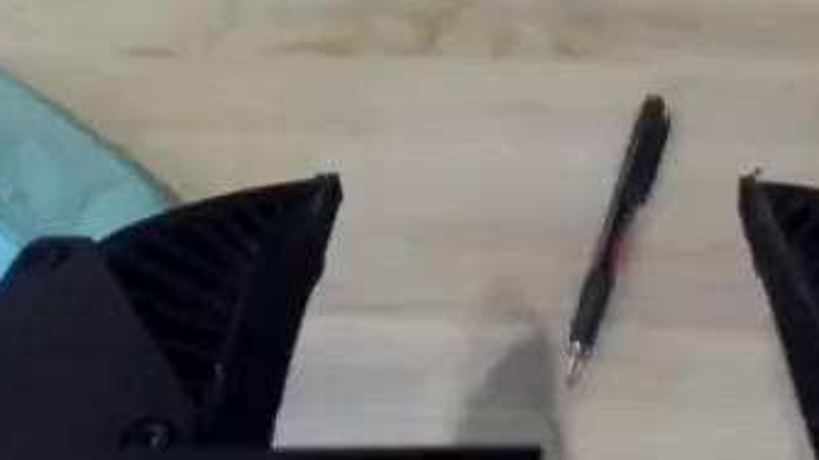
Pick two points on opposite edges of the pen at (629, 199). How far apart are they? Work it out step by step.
Actual size ≈ 14.3 cm
Edge pixels: (569, 385), (662, 99)
Apparent size = √((662 - 569)² + (385 - 99)²) = 301 px
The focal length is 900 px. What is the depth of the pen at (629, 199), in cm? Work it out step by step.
Distance from the camera = focal length · actual size / apparent size = 900 · 14.3 / 301 = 42.8 cm
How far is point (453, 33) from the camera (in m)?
0.476
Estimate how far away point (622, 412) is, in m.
0.391
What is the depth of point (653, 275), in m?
0.416
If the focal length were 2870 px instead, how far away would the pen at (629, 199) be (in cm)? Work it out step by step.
Distance from the camera = focal length · actual size / apparent size = 2870 · 14.3 / 301 = 136.3 cm
